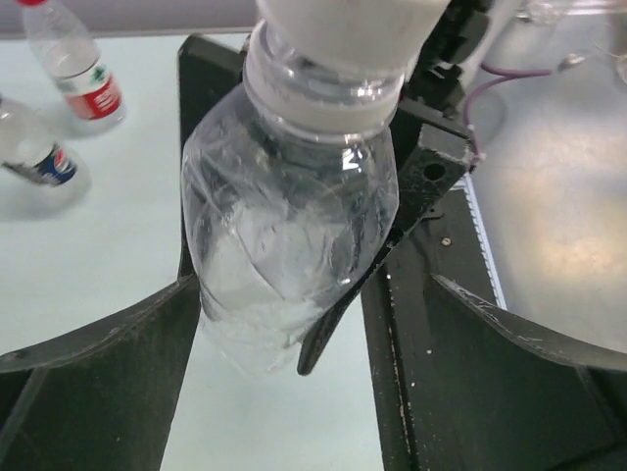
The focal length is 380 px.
[request] Suppose the white cap located at [366, 38] and the red-capped bottle located at [62, 43] switched positions. On which side of the white cap located at [366, 38] would the red-capped bottle located at [62, 43] then be, left or right?
[reply] right
[request] Answer true or false: the red-capped bottle located at [62, 43] is to the right of the white cap located at [366, 38].
[reply] false
